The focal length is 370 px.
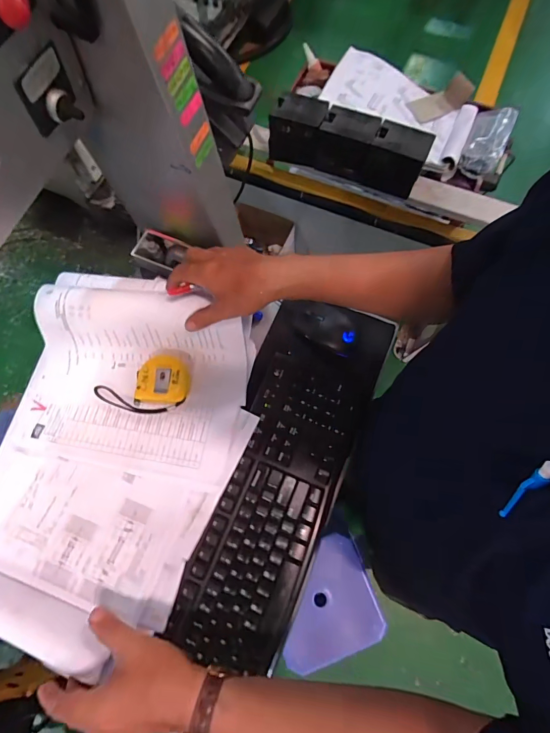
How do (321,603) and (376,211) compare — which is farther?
(376,211)

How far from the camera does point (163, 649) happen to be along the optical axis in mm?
362

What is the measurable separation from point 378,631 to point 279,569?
645 mm

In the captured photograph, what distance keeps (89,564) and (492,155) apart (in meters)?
1.302

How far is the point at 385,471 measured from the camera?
24.87 inches

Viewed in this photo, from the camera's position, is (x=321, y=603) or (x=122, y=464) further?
(x=321, y=603)

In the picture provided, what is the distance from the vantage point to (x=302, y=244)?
1.625 meters

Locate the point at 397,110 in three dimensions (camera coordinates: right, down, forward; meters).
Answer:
(0.364, -0.761, 1.106)

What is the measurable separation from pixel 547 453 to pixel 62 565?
0.512 meters

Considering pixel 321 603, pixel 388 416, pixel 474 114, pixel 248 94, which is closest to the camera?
pixel 248 94

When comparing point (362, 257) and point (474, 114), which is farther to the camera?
point (474, 114)

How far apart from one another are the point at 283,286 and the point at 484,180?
965 mm

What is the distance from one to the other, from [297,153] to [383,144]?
0.223 metres

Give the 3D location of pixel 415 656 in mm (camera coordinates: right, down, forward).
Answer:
(495, 1024, 1315)

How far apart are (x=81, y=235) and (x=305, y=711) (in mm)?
2208

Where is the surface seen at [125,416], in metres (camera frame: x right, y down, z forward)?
(-0.208, 0.069, 0.519)

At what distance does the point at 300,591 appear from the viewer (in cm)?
46.1

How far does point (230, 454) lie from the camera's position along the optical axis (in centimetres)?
49.7

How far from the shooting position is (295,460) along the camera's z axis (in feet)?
1.640

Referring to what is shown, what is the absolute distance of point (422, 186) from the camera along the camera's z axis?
1.035m

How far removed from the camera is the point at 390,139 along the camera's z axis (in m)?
0.921

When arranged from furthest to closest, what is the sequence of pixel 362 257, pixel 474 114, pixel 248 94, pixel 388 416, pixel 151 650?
pixel 474 114
pixel 388 416
pixel 248 94
pixel 362 257
pixel 151 650

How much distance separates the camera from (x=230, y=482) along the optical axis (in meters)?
0.489
